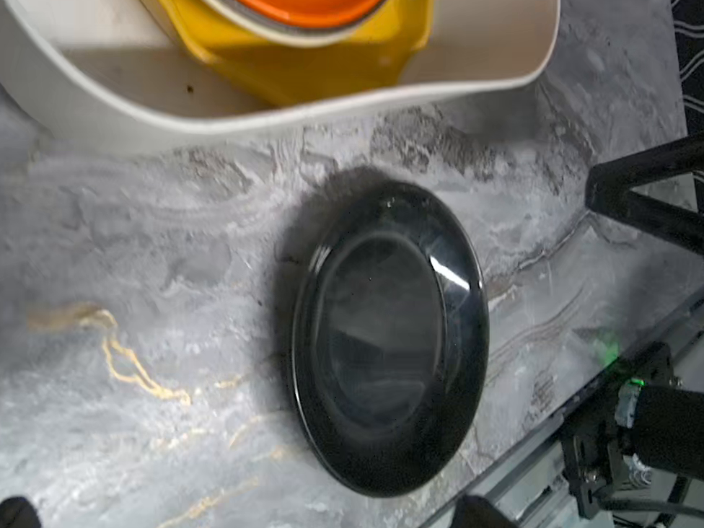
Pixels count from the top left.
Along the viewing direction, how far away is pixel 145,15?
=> 18.0 centimeters
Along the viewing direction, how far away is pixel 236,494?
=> 21.0 centimeters
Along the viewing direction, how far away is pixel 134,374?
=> 17.8 centimeters
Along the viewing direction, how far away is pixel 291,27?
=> 19.6 centimeters
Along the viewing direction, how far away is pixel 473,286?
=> 31.0 centimeters
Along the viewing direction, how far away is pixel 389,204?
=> 26.5 centimeters
